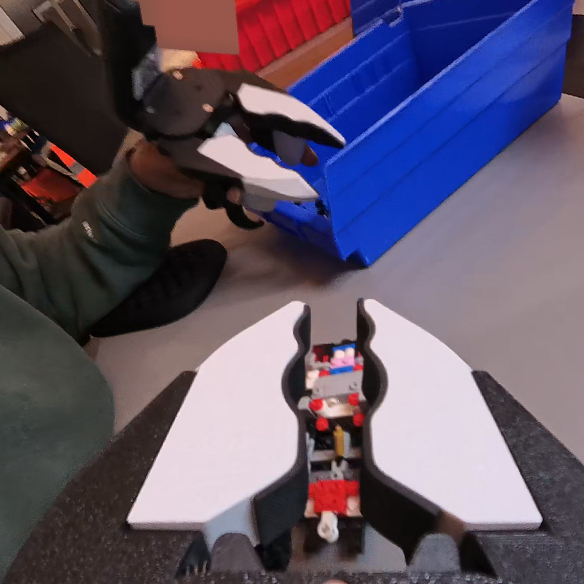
Next, the distance between the surface at column 225, row 525 and the surface at column 403, row 520.
A. 31 mm
B. 17 mm
A. 31 mm
Now find how far the surface at column 257, row 84 is from the surface at column 108, row 194.
A. 518 mm
B. 256 mm
C. 180 mm
D. 364 mm
C. 180 mm
Who's farther from the camera here, the surface at column 403, row 520 or the surface at column 257, row 84?
A. the surface at column 257, row 84
B. the surface at column 403, row 520
A. the surface at column 257, row 84
Now find how far the surface at column 166, row 450 is from the surface at column 240, row 200.
A. 286 mm
B. 164 mm
A. 286 mm
Determine whether the surface at column 108, row 194 or the surface at column 166, row 450 is closer to the camera.
A. the surface at column 166, row 450
B. the surface at column 108, row 194
A. the surface at column 166, row 450
Compute the depth of the surface at column 225, row 525 in camera coordinates.
A. 21 mm
B. 36 mm
C. 62 mm
C. 62 mm
